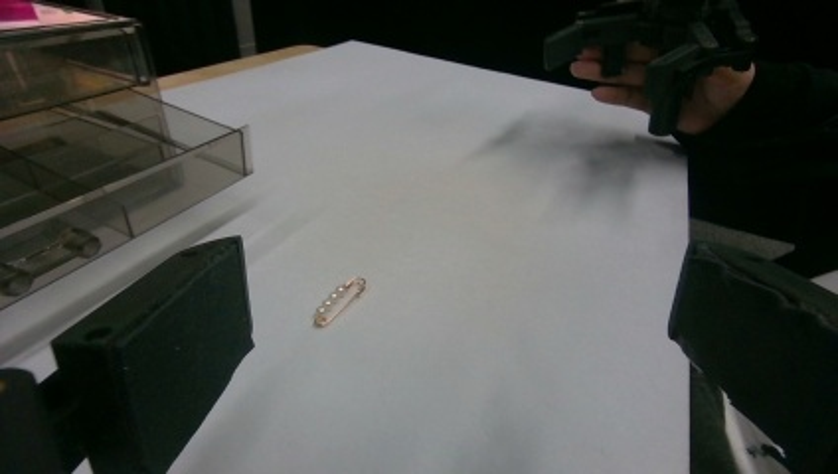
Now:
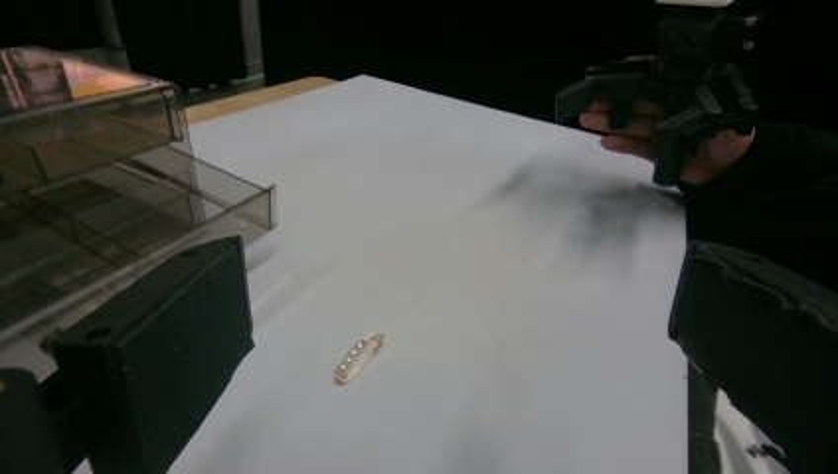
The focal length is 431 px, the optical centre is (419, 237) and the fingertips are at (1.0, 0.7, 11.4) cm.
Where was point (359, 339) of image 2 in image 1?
[340, 284]
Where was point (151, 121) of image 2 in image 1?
[113, 64]
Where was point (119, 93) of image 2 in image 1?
[67, 26]
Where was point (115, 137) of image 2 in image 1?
[73, 83]
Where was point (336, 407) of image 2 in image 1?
[316, 351]
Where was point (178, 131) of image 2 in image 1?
[144, 75]
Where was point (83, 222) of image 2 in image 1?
[40, 168]
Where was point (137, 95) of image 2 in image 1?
[89, 29]
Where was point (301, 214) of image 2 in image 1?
[281, 168]
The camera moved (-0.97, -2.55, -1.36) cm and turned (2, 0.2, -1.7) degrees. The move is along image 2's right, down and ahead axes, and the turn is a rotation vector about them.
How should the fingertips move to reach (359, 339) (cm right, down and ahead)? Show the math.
Same point in image 1: (340, 284)
Lens distortion: small
Corrected for the turn = (340, 284) rotated by (-2, -0.2, 1.7) degrees = (337, 297)
Disparity in y = 297 - 339 = -42 px
Pixels from centre = 297 - 237 = 60 px
Depth = (focal length * move down - pixels from centre * move ahead) / disparity = (431 * (-2.55) - 60 * (-1.36)) / (-42) = (-1099.05 - (-81.6)) / (-42) = -1017.45 / (-42) = 24.2 cm
Right of the camera = (x - centre x) * depth / focal length = (359 - 419) * 24.2 / 431 = -3.4 cm
Down from the camera = (y - centre y) * depth / focal length = (339 - 237) * 24.2 / 431 = 5.7 cm
From the fingertips = (right, down, depth) - fingertips = (-3.4, 5.7, 24.2) - (1.0, 0.7, 11.4) = (-4.4, 5.0, 12.8) cm
Between the fingers? no
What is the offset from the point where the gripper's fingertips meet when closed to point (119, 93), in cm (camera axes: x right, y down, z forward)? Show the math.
Same point in image 1: (67, 26)
Lens distortion: small
Corrected for the turn = (67, 26) rotated by (-2, -0.2, 1.7) degrees = (76, 34)
Disparity in y = 34 - 93 = -59 px
Pixels from centre = 34 - 237 = -203 px
Depth = (focal length * move down - pixels from centre * move ahead) / disparity = (431 * (-2.55) - (-203) * (-1.36)) / (-59) = (-1099.05 - 276.08) / (-59) = -1375.13 / (-59) = 23.3 cm
Right of the camera ≈ -16.4 cm
Down from the camera ≈ -7.9 cm
From the fingertips = (right, down, depth) - fingertips = (-16.4, -7.9, 23.3) - (1.0, 0.7, 11.4) = (-17.4, -8.6, 11.9) cm
Between the fingers? no
